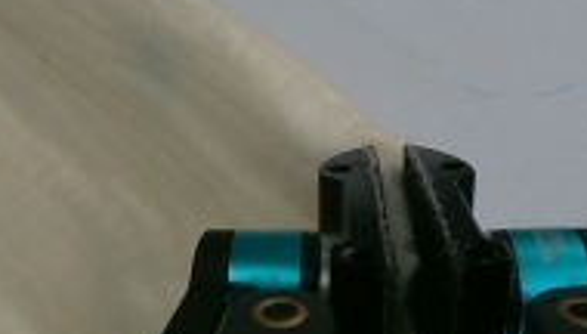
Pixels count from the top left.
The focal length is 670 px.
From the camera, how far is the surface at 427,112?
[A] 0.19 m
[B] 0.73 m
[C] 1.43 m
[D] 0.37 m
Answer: [A] 0.19 m
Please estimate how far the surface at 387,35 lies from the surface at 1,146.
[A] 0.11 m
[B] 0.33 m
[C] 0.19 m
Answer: [A] 0.11 m
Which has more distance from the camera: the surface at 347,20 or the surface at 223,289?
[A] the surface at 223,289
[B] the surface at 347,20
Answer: [B] the surface at 347,20
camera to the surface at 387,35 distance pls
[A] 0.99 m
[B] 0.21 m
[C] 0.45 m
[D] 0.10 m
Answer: [B] 0.21 m
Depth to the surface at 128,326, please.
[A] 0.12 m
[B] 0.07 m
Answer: [A] 0.12 m
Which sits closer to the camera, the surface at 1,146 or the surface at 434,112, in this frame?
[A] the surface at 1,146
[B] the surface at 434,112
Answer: [A] the surface at 1,146
